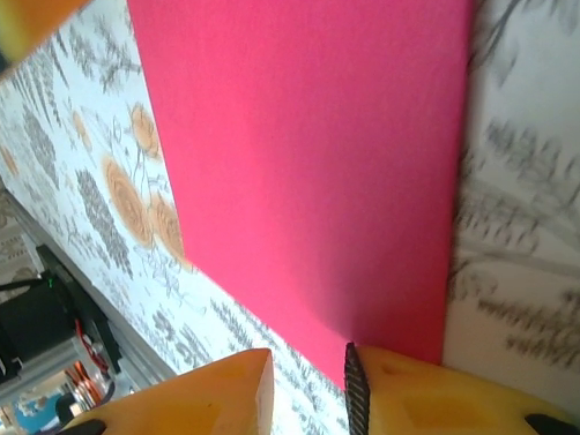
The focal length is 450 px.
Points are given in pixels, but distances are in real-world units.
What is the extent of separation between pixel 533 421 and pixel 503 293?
0.017m

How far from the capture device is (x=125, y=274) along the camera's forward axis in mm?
252

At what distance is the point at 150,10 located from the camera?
104 millimetres

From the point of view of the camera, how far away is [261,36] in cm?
7.8

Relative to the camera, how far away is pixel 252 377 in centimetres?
7.7

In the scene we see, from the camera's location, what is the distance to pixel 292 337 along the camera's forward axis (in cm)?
12.0

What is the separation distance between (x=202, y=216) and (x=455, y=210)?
8.5cm

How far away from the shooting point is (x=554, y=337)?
0.196 feet

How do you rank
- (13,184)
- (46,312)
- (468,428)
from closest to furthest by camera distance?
(468,428)
(46,312)
(13,184)

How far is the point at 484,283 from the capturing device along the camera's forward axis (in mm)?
65

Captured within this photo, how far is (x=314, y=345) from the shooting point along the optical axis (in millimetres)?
112

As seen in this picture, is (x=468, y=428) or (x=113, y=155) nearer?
(x=468, y=428)

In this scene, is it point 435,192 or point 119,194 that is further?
point 119,194

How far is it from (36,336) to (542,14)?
48.0 cm

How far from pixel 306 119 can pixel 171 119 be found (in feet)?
0.185

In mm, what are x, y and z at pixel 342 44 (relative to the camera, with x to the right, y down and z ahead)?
(8, -25, 65)

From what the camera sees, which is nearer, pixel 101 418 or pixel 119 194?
pixel 101 418

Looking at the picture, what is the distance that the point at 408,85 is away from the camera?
5.9cm

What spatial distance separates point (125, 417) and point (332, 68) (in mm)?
59

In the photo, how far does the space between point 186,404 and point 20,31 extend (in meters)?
0.066

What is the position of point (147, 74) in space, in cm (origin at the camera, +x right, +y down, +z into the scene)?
(-3.9, -3.9, 12.2)

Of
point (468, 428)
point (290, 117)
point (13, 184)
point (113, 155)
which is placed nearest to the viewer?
point (468, 428)

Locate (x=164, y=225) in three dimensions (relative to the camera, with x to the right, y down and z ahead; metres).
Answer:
(-0.045, 0.003, 0.164)
